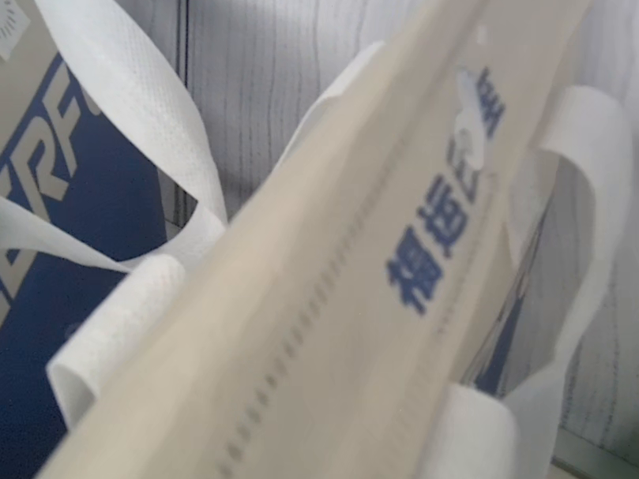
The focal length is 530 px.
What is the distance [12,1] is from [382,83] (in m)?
0.163

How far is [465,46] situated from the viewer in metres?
0.097

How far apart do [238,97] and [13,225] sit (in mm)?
155

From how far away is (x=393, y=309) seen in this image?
0.074 m

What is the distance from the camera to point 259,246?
0.062 metres

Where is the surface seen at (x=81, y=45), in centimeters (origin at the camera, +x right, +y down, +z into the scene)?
(-6.7, -5.0, 15.1)

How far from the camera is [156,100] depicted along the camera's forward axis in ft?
0.509

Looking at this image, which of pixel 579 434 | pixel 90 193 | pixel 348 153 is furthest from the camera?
pixel 579 434

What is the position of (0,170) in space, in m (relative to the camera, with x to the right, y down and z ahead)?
(-0.110, -0.022, 0.180)

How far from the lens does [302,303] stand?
6.3 centimetres

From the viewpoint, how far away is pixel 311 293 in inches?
2.52

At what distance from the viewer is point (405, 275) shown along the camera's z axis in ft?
0.251

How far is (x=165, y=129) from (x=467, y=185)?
99 millimetres

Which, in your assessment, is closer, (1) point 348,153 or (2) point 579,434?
(1) point 348,153

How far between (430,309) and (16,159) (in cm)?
16.9

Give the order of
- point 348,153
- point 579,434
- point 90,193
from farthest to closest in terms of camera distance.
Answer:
point 579,434, point 90,193, point 348,153

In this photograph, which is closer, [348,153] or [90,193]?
[348,153]

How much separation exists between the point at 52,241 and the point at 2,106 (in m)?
0.048

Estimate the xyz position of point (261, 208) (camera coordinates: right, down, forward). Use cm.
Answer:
(-0.7, -0.3, 6.8)

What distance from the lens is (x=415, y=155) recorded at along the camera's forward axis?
8.2 centimetres

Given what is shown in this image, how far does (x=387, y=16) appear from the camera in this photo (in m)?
0.230
